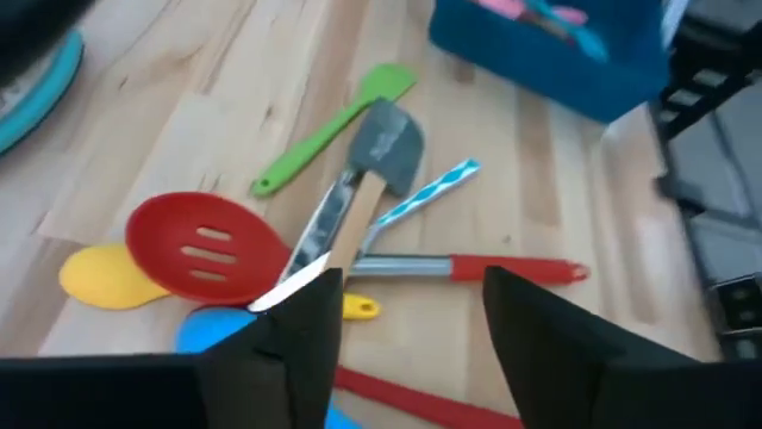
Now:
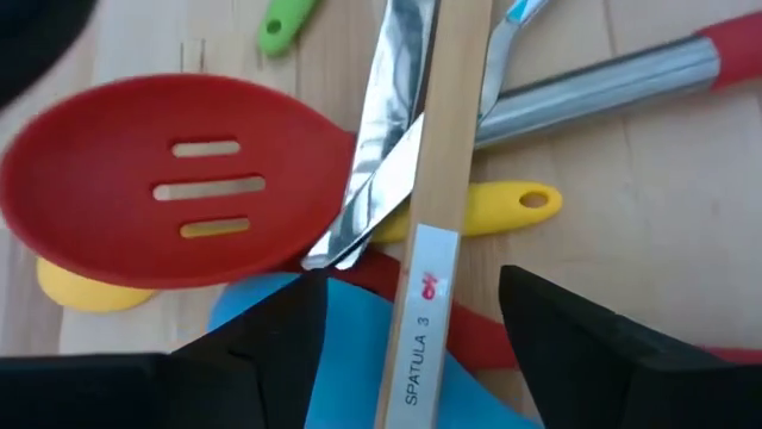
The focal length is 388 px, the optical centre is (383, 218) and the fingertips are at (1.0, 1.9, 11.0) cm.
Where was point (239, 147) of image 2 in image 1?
[230, 238]
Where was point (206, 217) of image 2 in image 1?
[204, 269]
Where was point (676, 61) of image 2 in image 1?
[437, 264]
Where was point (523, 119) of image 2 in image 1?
[373, 269]
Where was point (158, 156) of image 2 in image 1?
[191, 230]
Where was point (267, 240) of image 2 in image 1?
[233, 289]
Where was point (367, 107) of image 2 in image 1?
[305, 242]
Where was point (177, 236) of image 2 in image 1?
[189, 274]
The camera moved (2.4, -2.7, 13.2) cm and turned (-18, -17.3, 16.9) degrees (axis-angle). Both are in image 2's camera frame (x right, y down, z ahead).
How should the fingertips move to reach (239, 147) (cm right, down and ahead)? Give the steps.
Same point in image 1: (230, 238)
Lens distortion: small
Corrected for the turn = (230, 238) rotated by (18, 17.3, -16.9) degrees = (346, 143)
Shift in x = 346 - 239 = 107 px
Pixels from centre = 346 - 383 = -37 px
Depth = (focal length * move right - pixels from centre * move ahead) / shift = (388 * 2.4 - (-37) * 13.2) / 107 = (931.2 - (-488.4)) / 107 = 1419.6 / 107 = 13.3 cm
Right of the camera = (x - centre x) * depth / focal length = (239 - 383) * 13.3 / 388 = -4.9 cm
Down from the camera = (y - centre y) * depth / focal length = (147 - 218) * 13.3 / 388 = -2.4 cm
From the fingertips = (right, down, depth) - fingertips = (-4.9, -2.4, 13.3) - (1.0, 1.9, 11.0) = (-5.9, -4.3, 2.3) cm
Would closing now pinch that exact spot? no
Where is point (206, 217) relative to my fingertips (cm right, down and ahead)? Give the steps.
Same point in image 1: (204, 269)
Lens distortion: small
Corrected for the turn = (204, 269) rotated by (18, 17.3, -16.9) degrees = (335, 177)
Shift in x = 335 - 206 = 129 px
Pixels from centre = 335 - 383 = -48 px
Depth = (focal length * move right - pixels from centre * move ahead) / shift = (388 * 2.4 - (-48) * 13.2) / 129 = (931.2 - (-633.6)) / 129 = 1564.8 / 129 = 12.1 cm
Right of the camera = (x - centre x) * depth / focal length = (206 - 383) * 12.1 / 388 = -5.5 cm
Down from the camera = (y - centre y) * depth / focal length = (217 - 218) * 12.1 / 388 = 0.0 cm
From the fingertips = (right, down, depth) - fingertips = (-5.5, 0.0, 12.1) - (1.0, 1.9, 11.0) = (-6.5, -1.9, 1.1) cm
Would closing now pinch that exact spot? no
